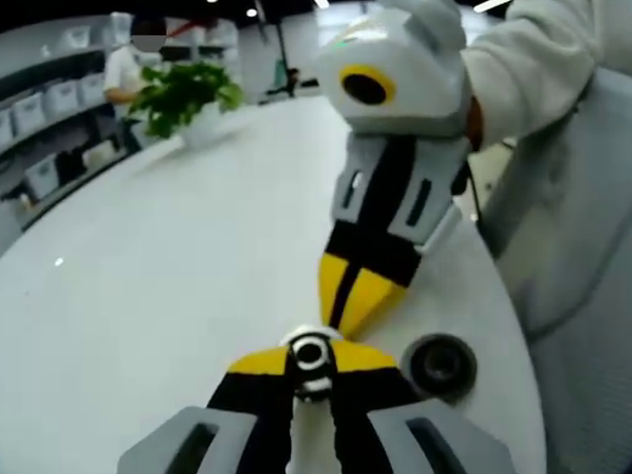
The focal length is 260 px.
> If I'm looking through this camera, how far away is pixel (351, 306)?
13.4 cm
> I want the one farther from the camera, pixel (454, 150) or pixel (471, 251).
pixel (471, 251)
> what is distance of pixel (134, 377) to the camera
12.8 cm
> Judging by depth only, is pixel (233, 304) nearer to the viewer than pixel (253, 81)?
yep
